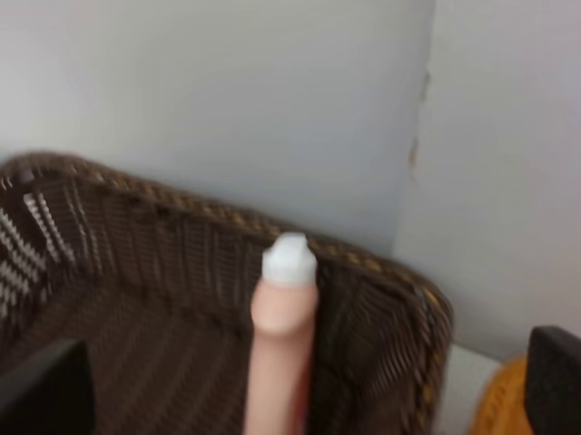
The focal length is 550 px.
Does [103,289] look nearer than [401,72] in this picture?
No

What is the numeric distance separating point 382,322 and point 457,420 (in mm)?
80

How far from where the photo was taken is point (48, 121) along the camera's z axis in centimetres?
47.5

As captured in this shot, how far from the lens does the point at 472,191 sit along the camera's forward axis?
30.1 centimetres

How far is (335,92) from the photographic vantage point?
31.7 cm

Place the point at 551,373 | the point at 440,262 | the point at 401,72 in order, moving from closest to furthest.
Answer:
1. the point at 551,373
2. the point at 401,72
3. the point at 440,262

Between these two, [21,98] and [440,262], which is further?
[21,98]

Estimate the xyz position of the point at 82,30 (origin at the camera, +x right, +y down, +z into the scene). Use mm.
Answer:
(-141, -130, 377)

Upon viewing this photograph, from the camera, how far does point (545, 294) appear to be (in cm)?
33.5

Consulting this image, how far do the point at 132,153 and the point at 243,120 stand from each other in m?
0.132

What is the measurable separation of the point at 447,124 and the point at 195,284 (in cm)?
25.0

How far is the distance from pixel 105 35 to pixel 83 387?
0.312m

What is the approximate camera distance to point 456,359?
398 mm

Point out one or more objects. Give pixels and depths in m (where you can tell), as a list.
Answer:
- dark basket (135, 273): 0.473 m
- pink bottle (284, 336)

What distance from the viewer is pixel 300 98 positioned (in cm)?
33.3

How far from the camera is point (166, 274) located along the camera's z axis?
45.3 centimetres

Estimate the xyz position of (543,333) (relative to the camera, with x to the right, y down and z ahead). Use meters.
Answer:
(0.052, 0.023, 0.113)

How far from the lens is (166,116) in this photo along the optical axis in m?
0.401
